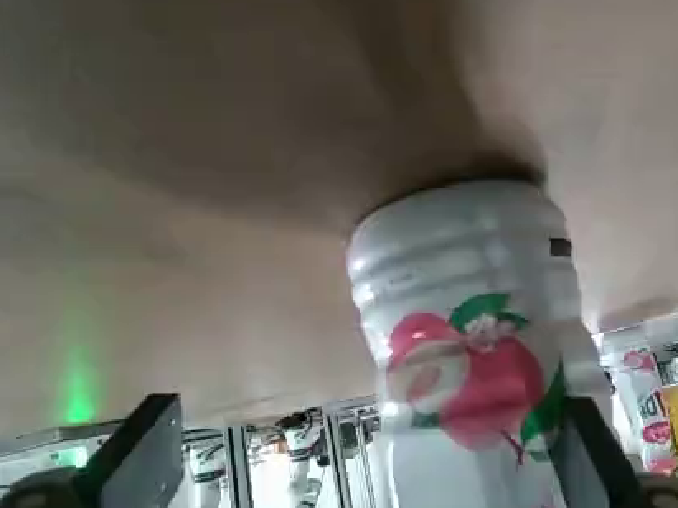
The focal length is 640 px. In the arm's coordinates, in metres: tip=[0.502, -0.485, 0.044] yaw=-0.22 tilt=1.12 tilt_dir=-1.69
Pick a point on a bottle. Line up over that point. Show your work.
Bottle: at (472, 370)
Going straight down, the gripper lands at: (338, 212)
Error right in the image ≈ 0.025 m
Error up in the image ≈ 0.007 m (measured in the arm's xy plane; from this camera angle, the point appears below the landing spot)
Image right, in the arm's axes = (cos(yaw), sin(yaw)) = (cos(-0.22), sin(-0.22)) = (0.976, -0.218)
Image up, in the arm's axes = (-sin(yaw), cos(yaw)) = (0.218, 0.976)
Move = error right × image right + error up × image up = 0.025 × (0.976, -0.218) + 0.007 × (0.218, 0.976) = (0.026, 0.001) m
New position = tip + move = (0.502, -0.485) + (0.026, 0.001) = (0.528, -0.484) m
Length of the move = √(0.026² + 0.001²) = 0.026 m
Lined up already (within 0.02 m)? 0.026 ≥ 0.02, so no
